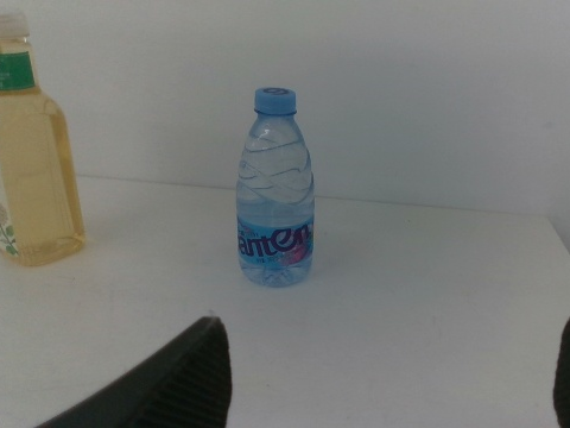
**Question:** Must the jaws be moved left so they line up with the tea bottle at pixel column 20, row 150? Reply YES or NO.
**Answer:** YES.

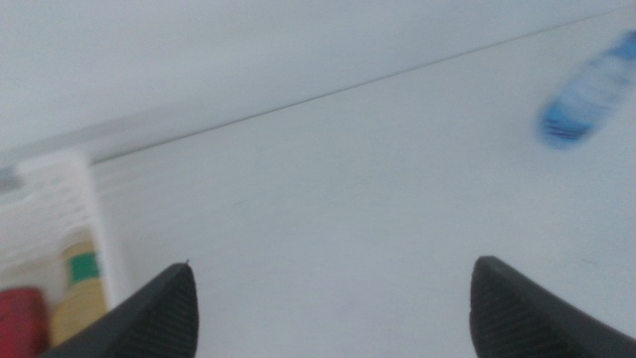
**Question:** Must the jaws be moved left so they line up with the dustbin at pixel column 60, row 203? Reply YES or NO.
**Answer:** YES.

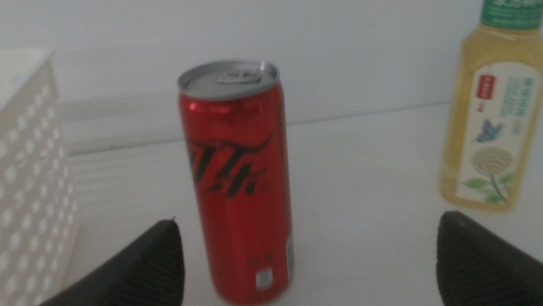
**Question:** Must the jaws be moved left so they line up with the red can? Reply YES or NO.
**Answer:** YES.

